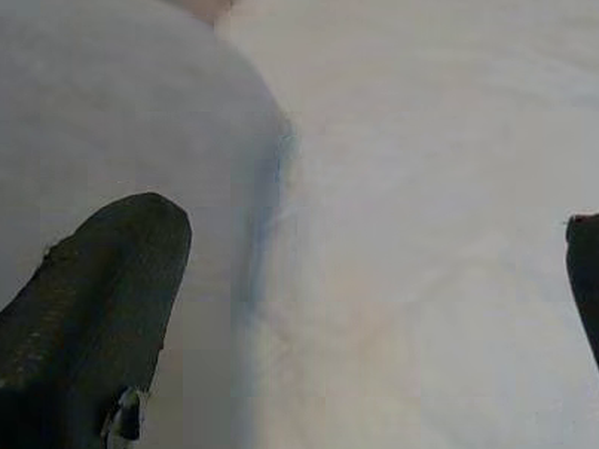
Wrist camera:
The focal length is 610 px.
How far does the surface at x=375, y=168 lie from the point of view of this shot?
47.2 centimetres

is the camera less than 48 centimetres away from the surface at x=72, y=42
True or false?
true

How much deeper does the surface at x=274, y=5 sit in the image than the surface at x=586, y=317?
74.0 centimetres

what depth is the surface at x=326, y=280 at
38.4 centimetres

